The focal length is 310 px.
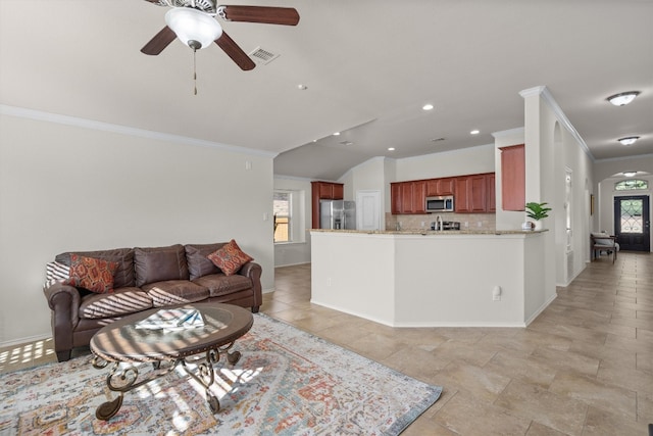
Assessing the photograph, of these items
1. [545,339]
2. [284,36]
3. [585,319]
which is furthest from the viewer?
[585,319]

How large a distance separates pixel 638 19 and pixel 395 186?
561 centimetres

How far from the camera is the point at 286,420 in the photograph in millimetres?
1959

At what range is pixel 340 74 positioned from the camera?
290 cm

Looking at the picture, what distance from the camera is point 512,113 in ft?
14.7

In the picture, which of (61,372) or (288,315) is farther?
(288,315)

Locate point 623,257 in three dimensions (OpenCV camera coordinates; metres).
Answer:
(8.44, 1.13, 8.67)

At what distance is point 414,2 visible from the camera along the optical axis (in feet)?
6.61

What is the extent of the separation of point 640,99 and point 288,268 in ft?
23.7

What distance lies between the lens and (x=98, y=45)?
2301mm

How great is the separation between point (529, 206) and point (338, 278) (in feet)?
8.50

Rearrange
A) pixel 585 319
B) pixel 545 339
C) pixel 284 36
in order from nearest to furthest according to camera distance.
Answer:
1. pixel 284 36
2. pixel 545 339
3. pixel 585 319

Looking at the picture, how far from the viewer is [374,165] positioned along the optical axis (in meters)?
7.90

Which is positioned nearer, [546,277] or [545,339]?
[545,339]

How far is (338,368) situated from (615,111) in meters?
5.52

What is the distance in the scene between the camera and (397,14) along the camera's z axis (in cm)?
212

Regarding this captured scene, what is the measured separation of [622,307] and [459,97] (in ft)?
11.7

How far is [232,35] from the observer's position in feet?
7.47

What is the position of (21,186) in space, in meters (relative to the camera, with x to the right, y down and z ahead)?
(-3.37, -0.35, 3.38)

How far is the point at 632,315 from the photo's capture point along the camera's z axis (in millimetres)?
3816

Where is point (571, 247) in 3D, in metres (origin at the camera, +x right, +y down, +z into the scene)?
(4.66, 0.56, 5.80)

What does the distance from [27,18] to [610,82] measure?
547 centimetres

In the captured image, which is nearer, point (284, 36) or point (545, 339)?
point (284, 36)
